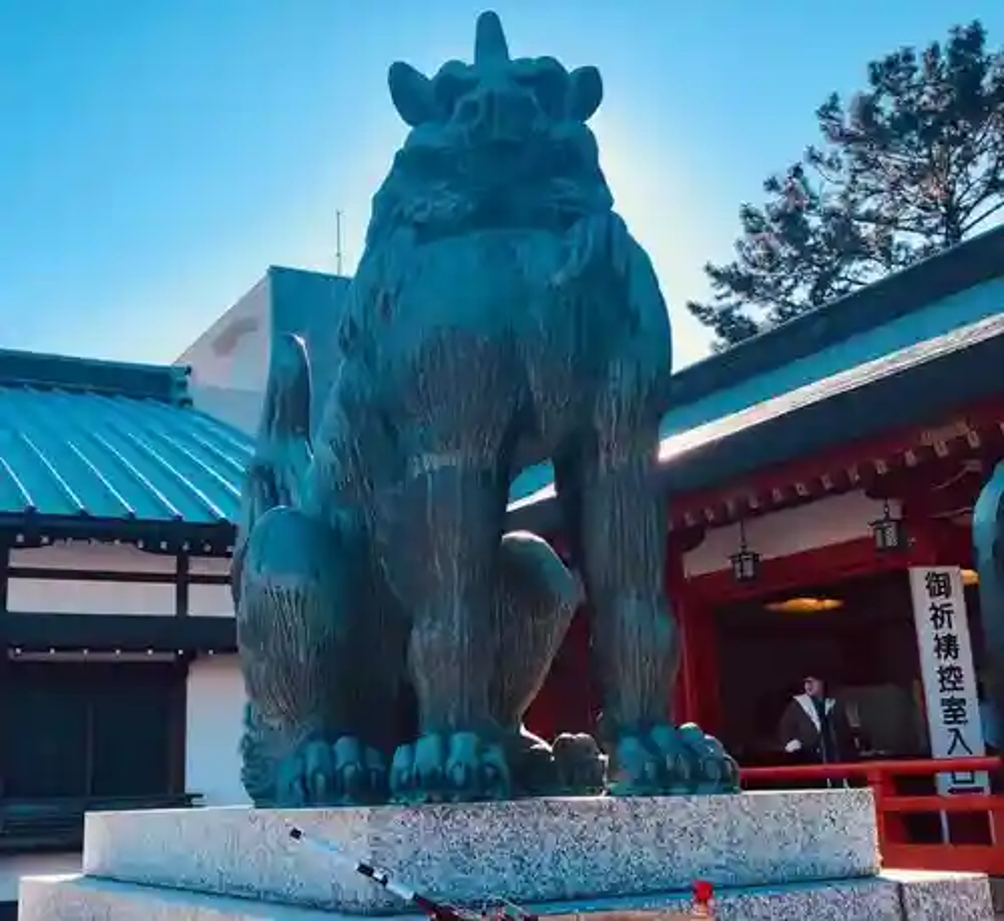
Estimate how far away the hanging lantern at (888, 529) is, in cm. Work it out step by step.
Edge pixels: (884, 500), (896, 551)
True span ≈ 31.1 cm
Span in the image = √((896 − 884)² + (551 − 500)²) = 52 px
Focal length ≈ 1280 px
Distance from the camera = focal length × true span ÷ span in the image = 1280 × 31.1 ÷ 52 = 765.5 cm
